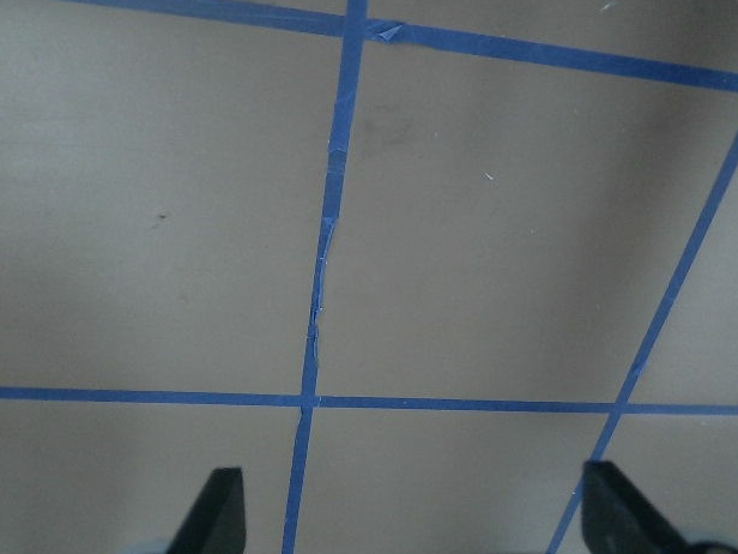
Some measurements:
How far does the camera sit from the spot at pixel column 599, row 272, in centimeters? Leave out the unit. 35.8
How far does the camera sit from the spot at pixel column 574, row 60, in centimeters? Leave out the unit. 29.1
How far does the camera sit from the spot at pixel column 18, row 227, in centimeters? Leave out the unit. 29.7
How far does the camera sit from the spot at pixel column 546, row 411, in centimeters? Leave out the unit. 41.3
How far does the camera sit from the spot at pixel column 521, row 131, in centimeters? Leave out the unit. 30.6
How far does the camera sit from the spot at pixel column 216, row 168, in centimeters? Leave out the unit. 29.5
